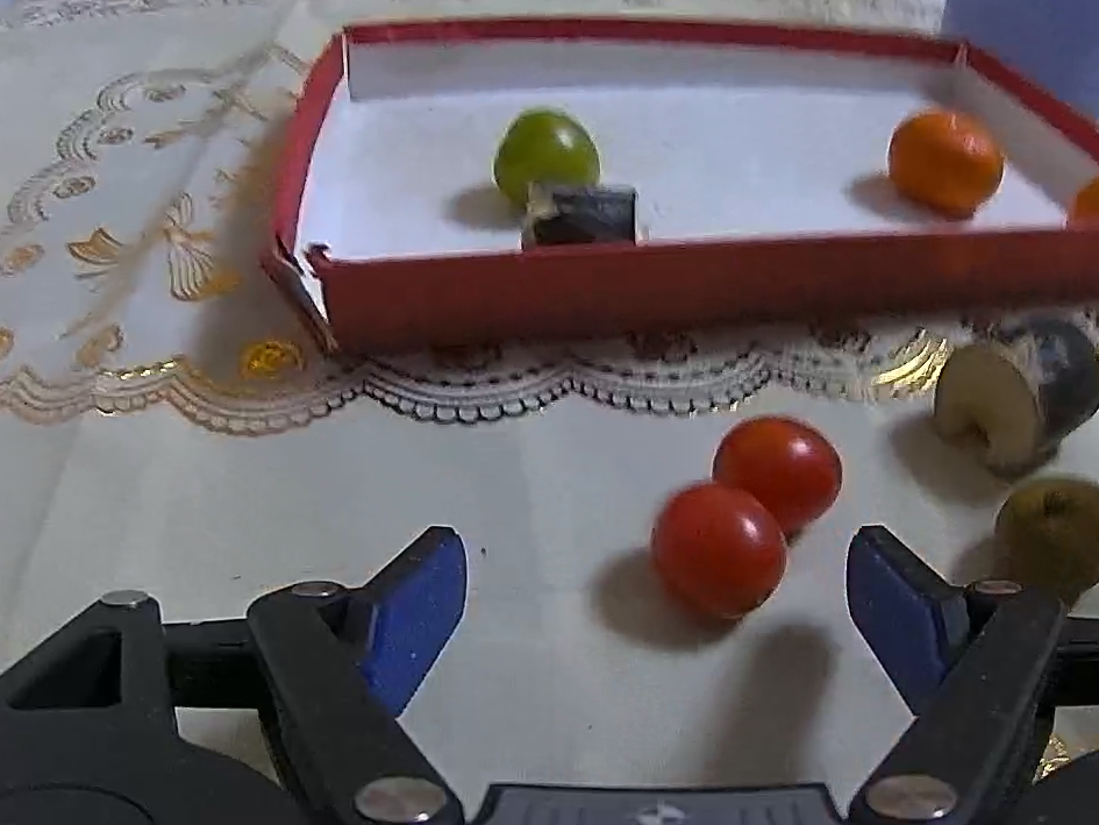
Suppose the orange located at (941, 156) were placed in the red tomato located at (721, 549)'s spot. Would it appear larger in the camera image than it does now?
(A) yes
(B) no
A
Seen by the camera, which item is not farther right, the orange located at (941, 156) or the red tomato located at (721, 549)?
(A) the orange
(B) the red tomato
B
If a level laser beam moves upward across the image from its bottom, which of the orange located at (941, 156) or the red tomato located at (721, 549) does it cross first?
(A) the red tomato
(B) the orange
A
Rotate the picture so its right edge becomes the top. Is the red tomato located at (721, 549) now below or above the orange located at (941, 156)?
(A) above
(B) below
B
